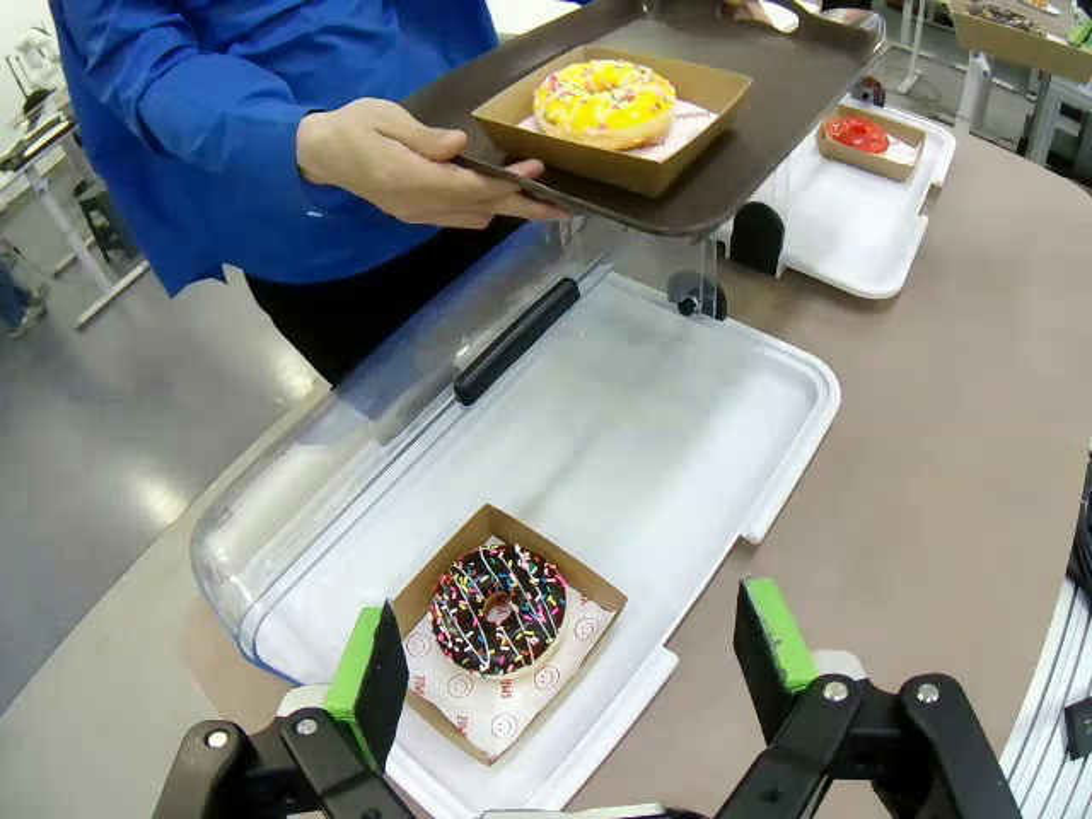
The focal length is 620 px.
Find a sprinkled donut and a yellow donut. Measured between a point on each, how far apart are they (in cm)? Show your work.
Sprinkled donut: pixel (499, 601), depth ≈ 39.5 cm
Yellow donut: pixel (604, 103), depth ≈ 35.0 cm
Offset in the image plane ≈ 32.4 cm
Depth offset = 39.5 - 35.0 = 4.5 cm
Straight-line distance = √(offset in the image plane² + depth offset²) = √(32.4² + 4.5²) = 32.7 cm
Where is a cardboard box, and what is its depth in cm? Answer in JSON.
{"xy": [714, 89], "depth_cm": 38.1}
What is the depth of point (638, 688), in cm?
36.2
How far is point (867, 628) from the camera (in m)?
0.38
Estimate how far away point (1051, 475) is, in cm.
41.5
